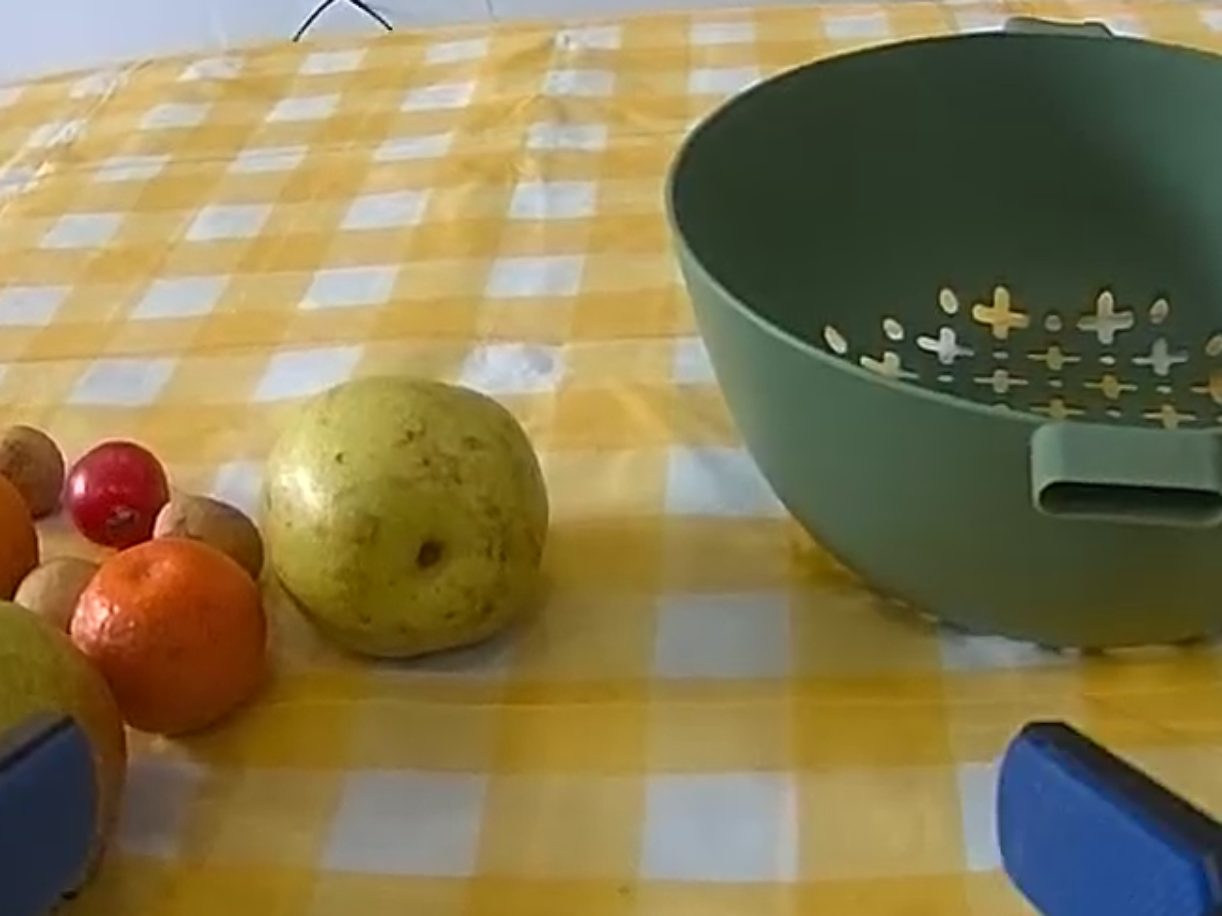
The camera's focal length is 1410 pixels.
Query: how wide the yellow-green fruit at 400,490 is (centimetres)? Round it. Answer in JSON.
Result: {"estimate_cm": 6}
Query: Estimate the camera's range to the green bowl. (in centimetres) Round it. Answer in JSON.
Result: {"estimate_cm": 39}
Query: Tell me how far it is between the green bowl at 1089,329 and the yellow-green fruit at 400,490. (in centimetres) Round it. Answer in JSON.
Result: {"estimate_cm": 22}
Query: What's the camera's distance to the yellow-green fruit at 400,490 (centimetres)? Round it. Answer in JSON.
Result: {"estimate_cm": 29}
